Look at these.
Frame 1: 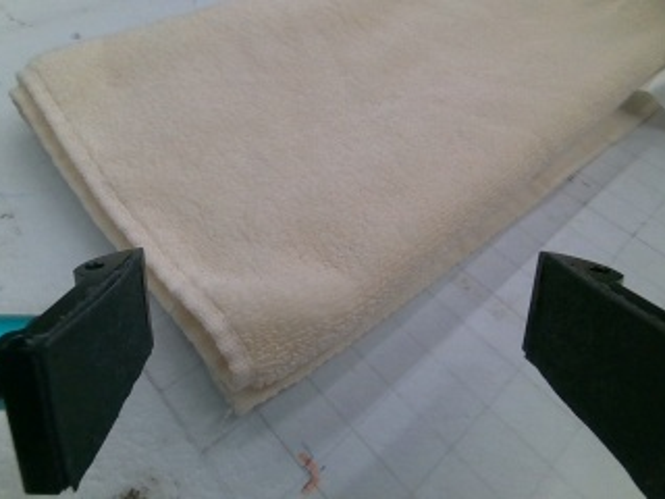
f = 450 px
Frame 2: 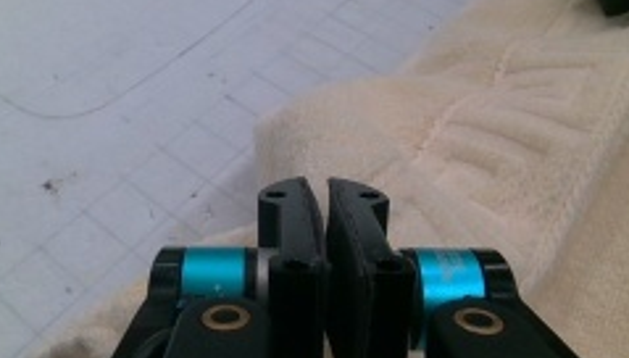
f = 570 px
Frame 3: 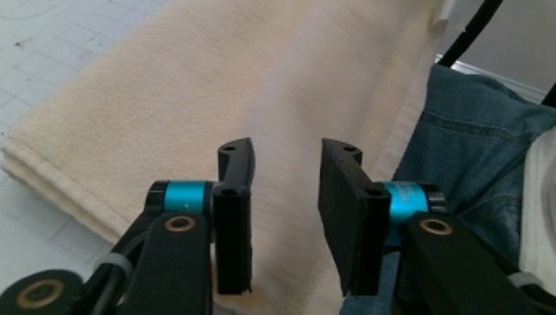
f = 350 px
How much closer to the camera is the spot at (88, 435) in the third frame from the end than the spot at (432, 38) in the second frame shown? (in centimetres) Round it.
22 cm
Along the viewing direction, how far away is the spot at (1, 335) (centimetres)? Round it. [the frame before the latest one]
16 cm
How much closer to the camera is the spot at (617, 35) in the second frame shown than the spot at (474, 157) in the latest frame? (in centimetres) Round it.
8 cm
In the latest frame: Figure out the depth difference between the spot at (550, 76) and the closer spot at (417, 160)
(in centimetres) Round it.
93 cm
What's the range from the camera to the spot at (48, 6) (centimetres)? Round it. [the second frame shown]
26 cm
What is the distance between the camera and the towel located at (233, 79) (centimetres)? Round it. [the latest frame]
21 cm
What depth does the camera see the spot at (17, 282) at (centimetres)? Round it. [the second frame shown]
17 cm
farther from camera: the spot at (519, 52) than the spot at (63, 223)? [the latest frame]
yes
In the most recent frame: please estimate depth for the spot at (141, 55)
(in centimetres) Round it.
21 cm
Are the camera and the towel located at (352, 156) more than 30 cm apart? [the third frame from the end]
no
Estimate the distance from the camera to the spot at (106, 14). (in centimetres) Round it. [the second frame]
26 cm
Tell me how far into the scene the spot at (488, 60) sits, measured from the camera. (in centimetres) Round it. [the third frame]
131 cm
